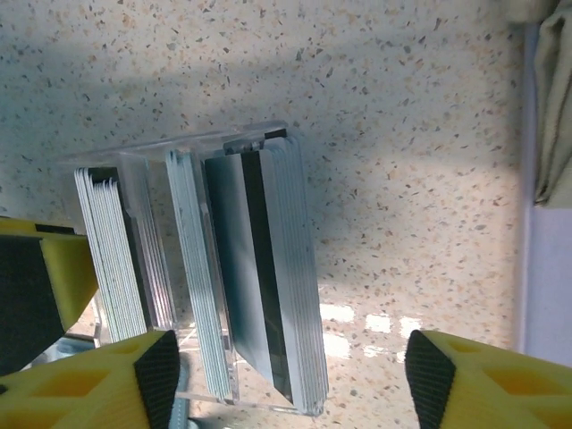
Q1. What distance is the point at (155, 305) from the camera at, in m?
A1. about 0.143 m

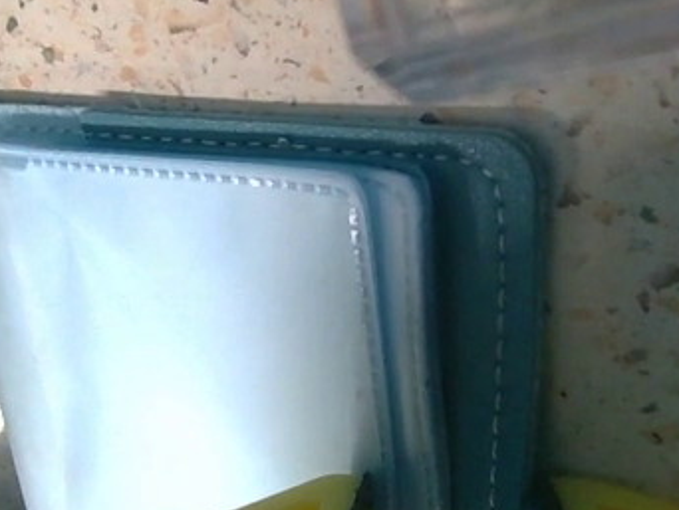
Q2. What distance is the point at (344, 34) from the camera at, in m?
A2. about 0.082 m

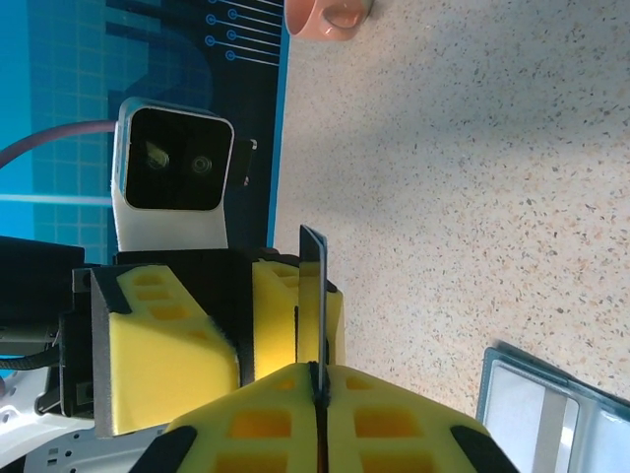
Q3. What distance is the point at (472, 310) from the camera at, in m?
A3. about 0.306 m

